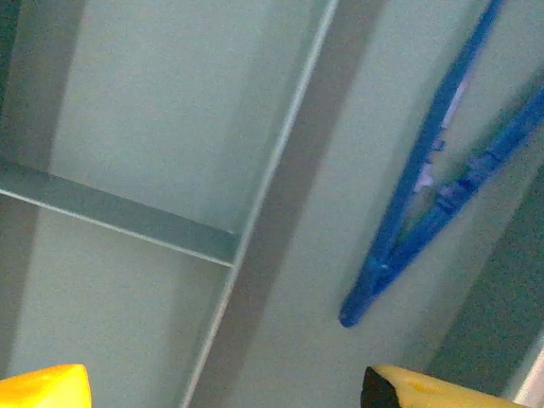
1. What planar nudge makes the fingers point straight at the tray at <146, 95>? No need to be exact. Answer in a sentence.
The move is 1 in left and 2 in up.
